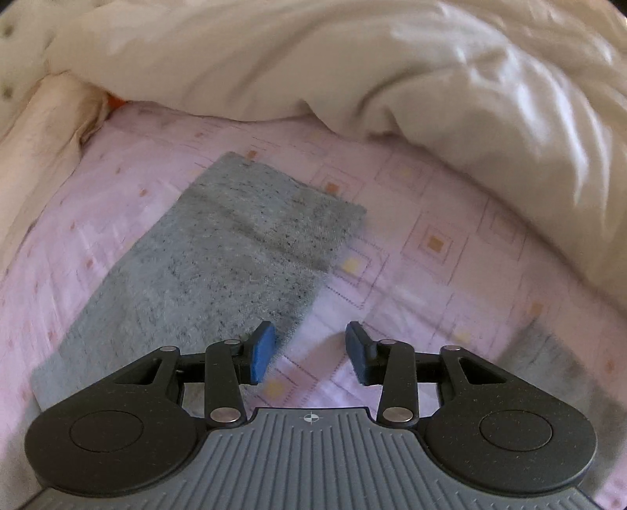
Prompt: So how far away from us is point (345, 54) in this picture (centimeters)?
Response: Around 17.5 centimeters

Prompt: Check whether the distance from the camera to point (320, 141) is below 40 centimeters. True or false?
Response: True

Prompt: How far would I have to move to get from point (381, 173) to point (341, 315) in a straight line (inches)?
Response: Around 4.1 inches

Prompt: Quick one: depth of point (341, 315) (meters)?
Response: Around 0.159 meters

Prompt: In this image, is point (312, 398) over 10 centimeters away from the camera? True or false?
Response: True

